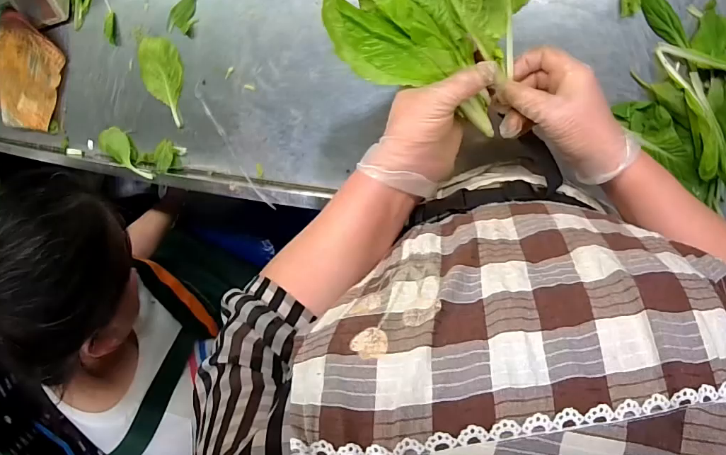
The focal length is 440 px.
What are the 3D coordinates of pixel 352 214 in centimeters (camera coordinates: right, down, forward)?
(-0.9, -1.0, 35.4)

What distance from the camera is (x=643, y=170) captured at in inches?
11.84

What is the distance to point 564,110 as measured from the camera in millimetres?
318

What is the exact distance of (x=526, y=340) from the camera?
0.674 feet

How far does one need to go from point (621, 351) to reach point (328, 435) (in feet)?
0.495

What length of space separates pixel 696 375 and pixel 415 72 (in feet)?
1.053

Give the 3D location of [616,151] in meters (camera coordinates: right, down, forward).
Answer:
(0.207, -0.060, 0.308)

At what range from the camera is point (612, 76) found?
0.432m

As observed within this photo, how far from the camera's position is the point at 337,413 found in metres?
0.203

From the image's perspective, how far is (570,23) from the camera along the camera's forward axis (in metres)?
0.418

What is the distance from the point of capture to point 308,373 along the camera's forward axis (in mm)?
229

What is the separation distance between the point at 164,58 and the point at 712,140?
0.723 m

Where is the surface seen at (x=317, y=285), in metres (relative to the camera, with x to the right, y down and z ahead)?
(-0.037, 0.046, 0.345)

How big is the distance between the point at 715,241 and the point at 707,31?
28.3 cm

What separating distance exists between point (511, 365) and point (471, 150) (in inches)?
15.00

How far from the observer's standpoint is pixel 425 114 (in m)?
0.345

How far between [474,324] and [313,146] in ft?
1.263

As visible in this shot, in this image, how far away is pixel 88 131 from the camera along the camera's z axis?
64.4 centimetres
